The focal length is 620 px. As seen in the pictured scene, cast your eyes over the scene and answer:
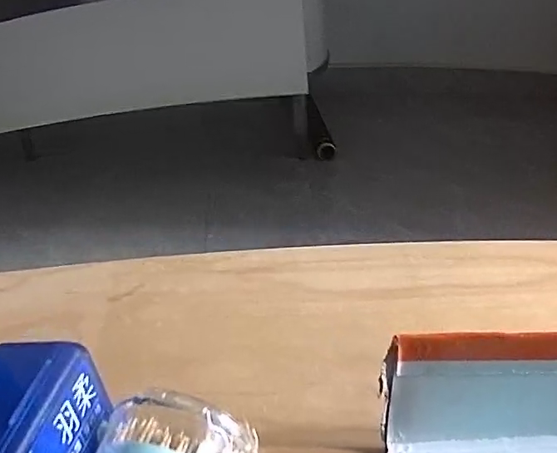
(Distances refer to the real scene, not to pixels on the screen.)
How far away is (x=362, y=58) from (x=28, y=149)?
81.3 centimetres

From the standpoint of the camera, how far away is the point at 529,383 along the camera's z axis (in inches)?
7.51

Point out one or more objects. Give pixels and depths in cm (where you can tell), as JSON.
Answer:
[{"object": "clear lid", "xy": [184, 418]}, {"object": "blue tin", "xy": [5, 450], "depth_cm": 14.2}]

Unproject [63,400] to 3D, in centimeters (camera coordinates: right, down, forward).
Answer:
(-6.1, 4.8, 16.3)

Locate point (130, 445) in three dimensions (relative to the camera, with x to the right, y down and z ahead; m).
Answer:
(-0.040, 0.059, 0.158)

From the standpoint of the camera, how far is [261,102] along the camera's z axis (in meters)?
1.47

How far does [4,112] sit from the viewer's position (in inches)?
39.80

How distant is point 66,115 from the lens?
1.04m

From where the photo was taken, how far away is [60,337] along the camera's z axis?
264 millimetres

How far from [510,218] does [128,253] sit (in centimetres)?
66.3

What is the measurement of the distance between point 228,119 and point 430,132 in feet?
1.47

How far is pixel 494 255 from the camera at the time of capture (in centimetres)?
30.2

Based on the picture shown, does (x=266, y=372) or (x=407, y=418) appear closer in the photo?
(x=407, y=418)

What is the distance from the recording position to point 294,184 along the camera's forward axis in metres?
1.16

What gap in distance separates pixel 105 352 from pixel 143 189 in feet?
3.12

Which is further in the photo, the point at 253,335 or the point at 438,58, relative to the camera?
the point at 438,58

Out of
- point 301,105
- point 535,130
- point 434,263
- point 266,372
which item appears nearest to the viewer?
point 266,372

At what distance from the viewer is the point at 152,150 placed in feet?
4.28
